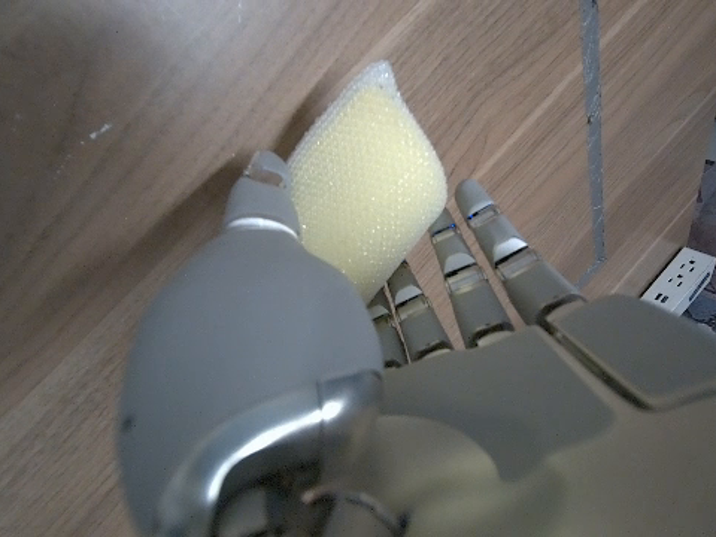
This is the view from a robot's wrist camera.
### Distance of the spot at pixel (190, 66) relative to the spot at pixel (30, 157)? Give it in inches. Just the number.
2.5

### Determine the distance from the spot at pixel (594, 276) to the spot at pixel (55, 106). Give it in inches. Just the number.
19.7

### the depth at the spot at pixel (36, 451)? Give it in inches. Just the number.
6.6

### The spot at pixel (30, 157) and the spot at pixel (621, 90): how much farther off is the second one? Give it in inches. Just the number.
6.0

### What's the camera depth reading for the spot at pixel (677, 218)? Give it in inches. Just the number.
18.6

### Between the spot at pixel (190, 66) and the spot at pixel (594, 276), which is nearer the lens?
spot at pixel (190, 66)

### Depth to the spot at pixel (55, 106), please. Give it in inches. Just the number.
4.9

